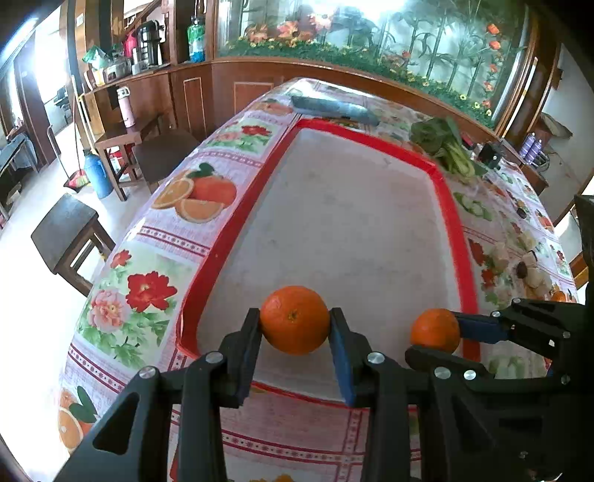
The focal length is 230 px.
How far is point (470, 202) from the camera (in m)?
0.27
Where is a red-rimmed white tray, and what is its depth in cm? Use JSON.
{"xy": [347, 215], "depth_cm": 20.8}
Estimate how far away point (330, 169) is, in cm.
24.6
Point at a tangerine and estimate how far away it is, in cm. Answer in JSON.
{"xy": [436, 328], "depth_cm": 11.4}
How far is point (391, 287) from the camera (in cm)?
17.1
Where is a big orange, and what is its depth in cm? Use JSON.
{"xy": [293, 315], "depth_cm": 10.0}
